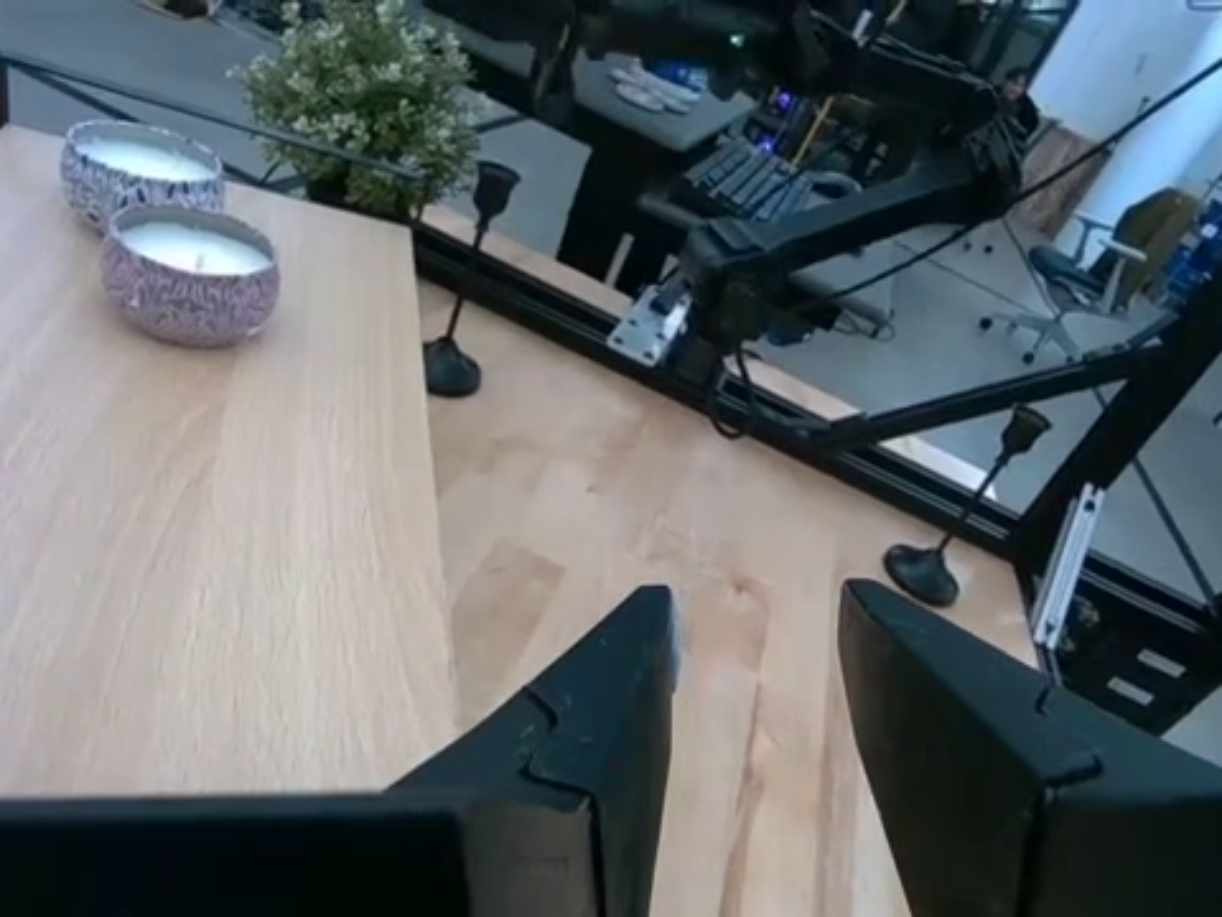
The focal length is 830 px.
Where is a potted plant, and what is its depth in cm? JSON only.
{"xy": [357, 85], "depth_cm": 59.1}
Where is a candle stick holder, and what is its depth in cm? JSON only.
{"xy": [449, 365], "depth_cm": 64.9}
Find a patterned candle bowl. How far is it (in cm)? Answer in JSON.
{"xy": [189, 263], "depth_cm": 32.0}
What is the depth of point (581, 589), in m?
0.52
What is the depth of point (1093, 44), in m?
4.66
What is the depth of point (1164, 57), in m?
4.66
